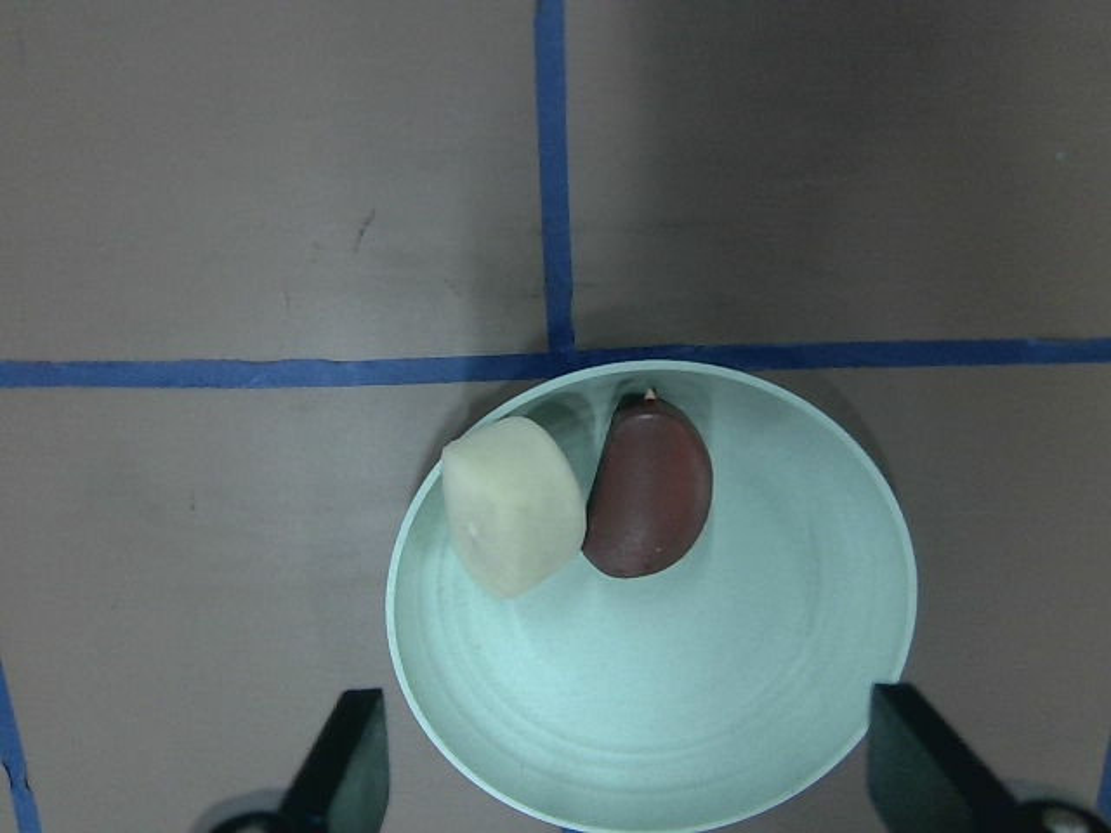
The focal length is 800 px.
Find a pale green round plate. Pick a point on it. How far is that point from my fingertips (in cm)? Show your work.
Where the fingertips would meet: at (622, 708), depth ≈ 16.0 cm
Pale green round plate: at (681, 698), depth ≈ 34.0 cm
Ahead = object depth − fingertip depth = 34.0 − 16.0 = 18.0 cm
Right of the fingertips ≈ 3.9 cm
Down from the fingertips ≈ 6.0 cm
Total distance = √(ahead² + right² + down²) = √(18.0² + 3.9² + 6.0²) = 19.4 cm
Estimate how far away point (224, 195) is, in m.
0.29
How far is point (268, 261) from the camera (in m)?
0.29
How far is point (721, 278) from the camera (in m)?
0.30
